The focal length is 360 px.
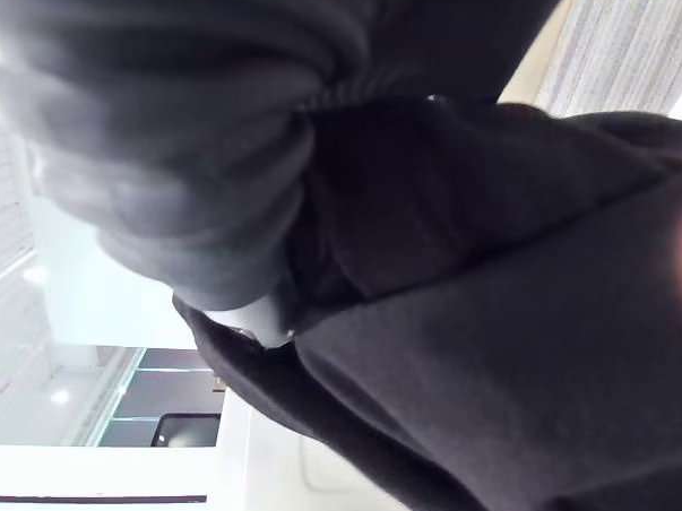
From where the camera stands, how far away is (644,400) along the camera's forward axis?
7.8 cm

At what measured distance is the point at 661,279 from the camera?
0.08 meters

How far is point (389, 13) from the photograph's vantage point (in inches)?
2.99

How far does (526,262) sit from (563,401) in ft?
0.11

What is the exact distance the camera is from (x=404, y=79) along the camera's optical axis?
3.69 inches

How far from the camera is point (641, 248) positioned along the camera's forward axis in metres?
0.08

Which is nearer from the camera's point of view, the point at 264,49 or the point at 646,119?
the point at 264,49

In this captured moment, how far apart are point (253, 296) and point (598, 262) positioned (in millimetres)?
80

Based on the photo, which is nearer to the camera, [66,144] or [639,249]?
[66,144]

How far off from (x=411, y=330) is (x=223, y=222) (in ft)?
0.15

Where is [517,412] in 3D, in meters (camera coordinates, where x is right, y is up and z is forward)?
(0.039, -0.035, 0.080)

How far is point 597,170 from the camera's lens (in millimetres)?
86

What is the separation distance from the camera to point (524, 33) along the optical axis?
0.10m

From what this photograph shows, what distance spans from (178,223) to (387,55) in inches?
2.36

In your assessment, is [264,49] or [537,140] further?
[537,140]

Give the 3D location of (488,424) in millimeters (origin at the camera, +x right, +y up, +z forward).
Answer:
(32, -37, 77)

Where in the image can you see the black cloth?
(488,326)

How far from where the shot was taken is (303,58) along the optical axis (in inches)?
2.42
